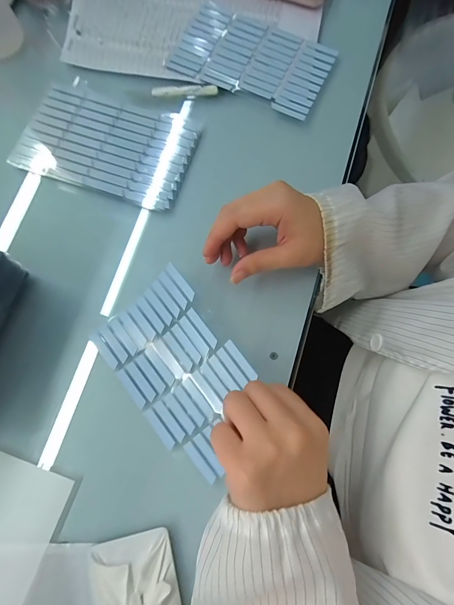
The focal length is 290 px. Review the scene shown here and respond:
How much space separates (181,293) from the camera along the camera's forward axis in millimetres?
274

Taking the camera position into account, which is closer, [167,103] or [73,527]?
[73,527]

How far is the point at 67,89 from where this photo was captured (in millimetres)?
373

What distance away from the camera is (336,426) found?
1.066 feet

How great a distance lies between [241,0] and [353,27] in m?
0.175

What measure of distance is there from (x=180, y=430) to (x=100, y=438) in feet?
0.268

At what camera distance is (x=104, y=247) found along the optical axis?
35.0 cm

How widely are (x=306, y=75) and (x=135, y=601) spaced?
1.834 ft

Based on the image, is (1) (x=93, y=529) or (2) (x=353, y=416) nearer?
(1) (x=93, y=529)

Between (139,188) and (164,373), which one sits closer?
(164,373)

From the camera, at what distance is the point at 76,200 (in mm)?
340

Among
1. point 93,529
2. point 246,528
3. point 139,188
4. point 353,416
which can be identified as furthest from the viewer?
point 139,188

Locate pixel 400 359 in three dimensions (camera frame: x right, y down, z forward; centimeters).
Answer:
(14.9, 5.2, 24.5)

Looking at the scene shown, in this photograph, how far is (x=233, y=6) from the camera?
410mm

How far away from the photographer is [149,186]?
33.4cm

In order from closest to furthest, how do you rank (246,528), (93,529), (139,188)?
(246,528)
(93,529)
(139,188)

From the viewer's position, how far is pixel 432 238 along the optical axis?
0.944 ft

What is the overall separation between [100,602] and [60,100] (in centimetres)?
50.9

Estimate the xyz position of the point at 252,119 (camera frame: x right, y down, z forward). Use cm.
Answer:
(3.1, -20.8, 36.9)

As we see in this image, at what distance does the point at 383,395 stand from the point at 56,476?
1.015ft

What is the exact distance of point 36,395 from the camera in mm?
304

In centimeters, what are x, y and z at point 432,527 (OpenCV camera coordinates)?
(13.7, 15.1, 17.6)

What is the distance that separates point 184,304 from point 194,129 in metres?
0.217
